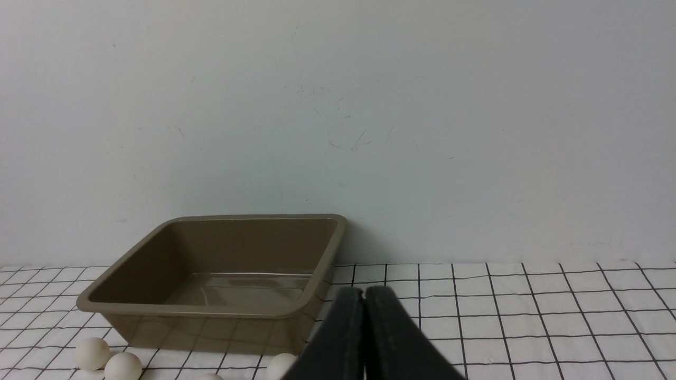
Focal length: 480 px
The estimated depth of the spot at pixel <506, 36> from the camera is 0.561 m.
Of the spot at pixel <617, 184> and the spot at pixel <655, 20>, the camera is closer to the spot at pixel <655, 20>.
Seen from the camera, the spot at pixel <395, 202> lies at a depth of 0.686 m.
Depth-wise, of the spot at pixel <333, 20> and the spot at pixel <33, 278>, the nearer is the spot at pixel <333, 20>.
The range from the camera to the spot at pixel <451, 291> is 0.649 m.
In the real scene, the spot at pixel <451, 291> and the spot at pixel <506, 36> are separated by 0.331 m, point to point.
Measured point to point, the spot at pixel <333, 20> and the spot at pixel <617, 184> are 0.415 m apart.
